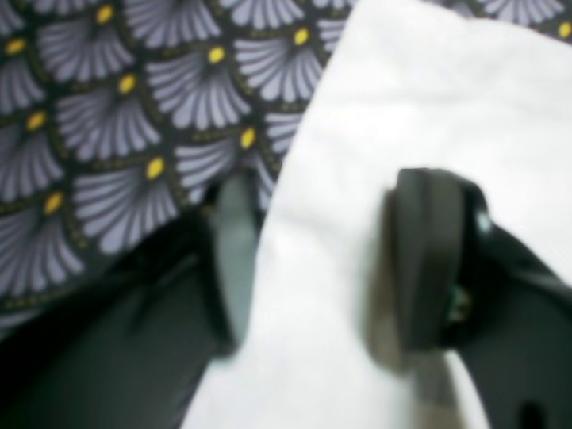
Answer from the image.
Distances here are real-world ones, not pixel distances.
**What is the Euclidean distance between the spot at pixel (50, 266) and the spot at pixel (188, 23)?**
About 82 millimetres.

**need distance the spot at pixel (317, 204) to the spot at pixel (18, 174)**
It's about 83 millimetres.

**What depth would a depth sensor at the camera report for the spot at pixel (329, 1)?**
The camera is 140 millimetres from the spot at pixel (329, 1).

